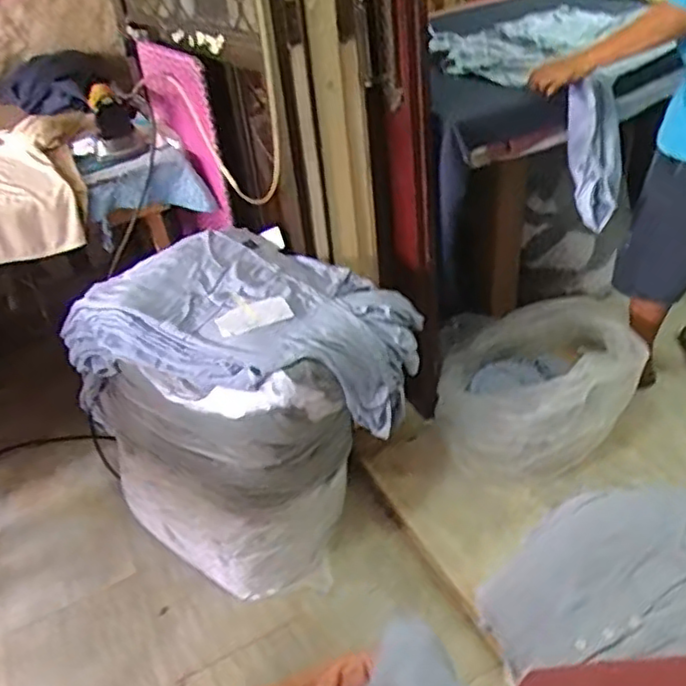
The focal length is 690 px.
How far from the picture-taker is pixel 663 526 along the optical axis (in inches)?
31.42

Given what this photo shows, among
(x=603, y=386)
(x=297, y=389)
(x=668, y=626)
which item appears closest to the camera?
(x=668, y=626)

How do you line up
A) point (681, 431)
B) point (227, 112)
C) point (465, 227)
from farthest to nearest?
point (465, 227) > point (681, 431) > point (227, 112)

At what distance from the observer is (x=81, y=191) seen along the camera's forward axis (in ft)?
4.52

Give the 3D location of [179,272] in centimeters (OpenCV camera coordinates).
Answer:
(-32.1, -13.8, 134.5)

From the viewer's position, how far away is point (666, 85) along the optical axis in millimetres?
1612

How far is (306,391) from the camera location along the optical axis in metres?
1.26

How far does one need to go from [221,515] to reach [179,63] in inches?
37.07

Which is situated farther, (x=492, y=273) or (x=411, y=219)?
(x=492, y=273)

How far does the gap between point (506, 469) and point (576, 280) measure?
0.75 metres

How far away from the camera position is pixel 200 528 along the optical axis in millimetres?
1479

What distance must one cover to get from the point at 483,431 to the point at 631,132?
1148mm

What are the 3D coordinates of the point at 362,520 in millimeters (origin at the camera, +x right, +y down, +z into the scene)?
(46, 415, 1606)

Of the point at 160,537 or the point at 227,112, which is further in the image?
the point at 160,537

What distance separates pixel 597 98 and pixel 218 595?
135.8cm

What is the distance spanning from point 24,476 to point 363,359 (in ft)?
3.80

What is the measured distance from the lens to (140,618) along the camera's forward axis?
1520 millimetres

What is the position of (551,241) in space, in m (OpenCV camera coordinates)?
(0.602, -0.293, 1.979)

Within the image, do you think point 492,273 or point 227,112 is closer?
point 227,112

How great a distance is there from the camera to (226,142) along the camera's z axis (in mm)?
1402

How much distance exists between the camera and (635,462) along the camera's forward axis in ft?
5.43

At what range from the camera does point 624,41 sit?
1.36 m

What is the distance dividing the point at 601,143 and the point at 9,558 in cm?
167.0
